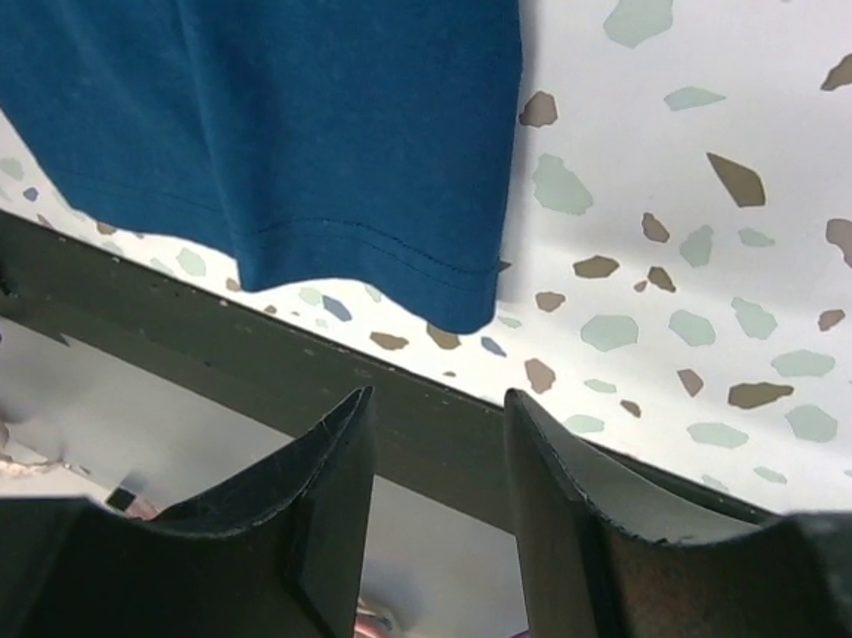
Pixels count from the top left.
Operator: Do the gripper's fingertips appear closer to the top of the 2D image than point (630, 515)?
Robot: yes
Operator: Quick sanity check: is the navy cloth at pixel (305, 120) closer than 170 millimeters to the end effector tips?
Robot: yes
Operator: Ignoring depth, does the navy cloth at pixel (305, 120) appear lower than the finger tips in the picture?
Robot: no
